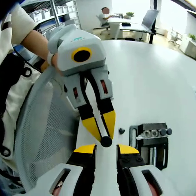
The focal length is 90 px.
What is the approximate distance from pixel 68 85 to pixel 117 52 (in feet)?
1.44

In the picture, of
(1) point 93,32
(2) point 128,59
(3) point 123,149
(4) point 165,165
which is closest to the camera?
(3) point 123,149

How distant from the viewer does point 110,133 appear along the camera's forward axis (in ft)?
0.46

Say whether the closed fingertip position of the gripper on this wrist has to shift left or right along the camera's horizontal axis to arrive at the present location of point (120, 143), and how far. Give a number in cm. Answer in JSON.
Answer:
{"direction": "right", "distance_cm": 5.2}

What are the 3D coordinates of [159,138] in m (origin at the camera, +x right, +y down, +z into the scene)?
(0.160, 0.105, 0.169)

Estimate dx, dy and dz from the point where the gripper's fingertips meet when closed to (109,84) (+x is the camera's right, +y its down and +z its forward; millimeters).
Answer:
(6, -92, 17)

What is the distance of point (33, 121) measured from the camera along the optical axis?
18.3 cm

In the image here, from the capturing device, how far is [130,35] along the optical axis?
7.637ft

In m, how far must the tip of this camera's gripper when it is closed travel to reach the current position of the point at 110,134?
0.02

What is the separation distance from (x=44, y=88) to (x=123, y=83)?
0.917 ft

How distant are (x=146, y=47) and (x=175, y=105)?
457 mm

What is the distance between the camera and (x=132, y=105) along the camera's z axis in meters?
0.28

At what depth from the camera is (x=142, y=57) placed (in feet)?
1.36

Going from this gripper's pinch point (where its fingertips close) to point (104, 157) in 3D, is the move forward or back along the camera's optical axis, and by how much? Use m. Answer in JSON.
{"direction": "forward", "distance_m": 0.086}

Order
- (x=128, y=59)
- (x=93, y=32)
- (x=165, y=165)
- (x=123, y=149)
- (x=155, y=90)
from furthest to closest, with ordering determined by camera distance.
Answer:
(x=93, y=32)
(x=128, y=59)
(x=155, y=90)
(x=165, y=165)
(x=123, y=149)

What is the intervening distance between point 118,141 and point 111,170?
93 millimetres

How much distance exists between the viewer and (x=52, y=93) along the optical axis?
10.03 inches

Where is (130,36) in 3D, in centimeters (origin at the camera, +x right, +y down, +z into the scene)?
(106.4, -213.0, 227.1)

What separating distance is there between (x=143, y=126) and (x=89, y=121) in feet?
0.48

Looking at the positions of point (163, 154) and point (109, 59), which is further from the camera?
point (109, 59)

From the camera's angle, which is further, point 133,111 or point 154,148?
point 133,111

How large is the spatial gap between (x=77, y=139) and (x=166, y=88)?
15.87 inches

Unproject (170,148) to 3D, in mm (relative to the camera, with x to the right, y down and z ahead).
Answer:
(240, 164, 174)

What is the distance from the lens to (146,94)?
0.956ft

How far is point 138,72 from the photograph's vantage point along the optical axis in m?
0.35

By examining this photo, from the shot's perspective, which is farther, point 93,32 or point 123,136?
point 93,32

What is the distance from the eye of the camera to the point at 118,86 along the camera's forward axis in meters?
0.32
